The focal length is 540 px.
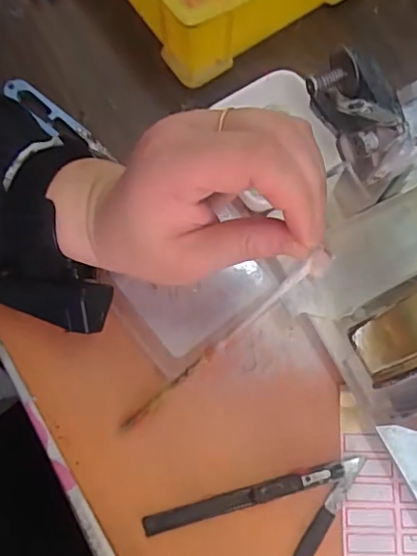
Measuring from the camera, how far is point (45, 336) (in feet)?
1.179

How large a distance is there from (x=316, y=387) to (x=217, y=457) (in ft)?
0.259

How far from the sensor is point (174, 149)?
0.225 meters

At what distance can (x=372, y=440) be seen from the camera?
1.118 ft

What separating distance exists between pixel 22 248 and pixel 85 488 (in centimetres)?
15.3

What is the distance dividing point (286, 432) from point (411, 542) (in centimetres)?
10.1

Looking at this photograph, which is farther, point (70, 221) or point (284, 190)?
point (70, 221)

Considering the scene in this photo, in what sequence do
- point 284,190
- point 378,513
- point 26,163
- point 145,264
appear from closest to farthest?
point 284,190
point 145,264
point 26,163
point 378,513

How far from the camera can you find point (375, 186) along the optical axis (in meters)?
0.309

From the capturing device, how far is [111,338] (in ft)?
1.170

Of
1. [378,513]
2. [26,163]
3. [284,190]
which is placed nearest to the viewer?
[284,190]

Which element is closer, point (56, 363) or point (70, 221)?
point (70, 221)

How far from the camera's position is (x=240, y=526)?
1.053 feet

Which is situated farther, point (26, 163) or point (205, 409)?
point (205, 409)

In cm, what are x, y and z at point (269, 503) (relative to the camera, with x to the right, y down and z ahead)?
(3.7, 13.9, 32.3)

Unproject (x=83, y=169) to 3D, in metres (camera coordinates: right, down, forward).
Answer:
(-0.067, -0.058, 0.295)

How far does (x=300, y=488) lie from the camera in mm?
327

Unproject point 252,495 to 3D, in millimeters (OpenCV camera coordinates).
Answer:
(27, 134, 324)

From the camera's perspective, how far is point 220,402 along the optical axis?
0.342m

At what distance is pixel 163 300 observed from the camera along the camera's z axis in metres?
0.376

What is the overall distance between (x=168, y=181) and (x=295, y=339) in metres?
0.175

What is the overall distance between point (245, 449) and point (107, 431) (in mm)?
88

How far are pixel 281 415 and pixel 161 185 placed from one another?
0.599ft
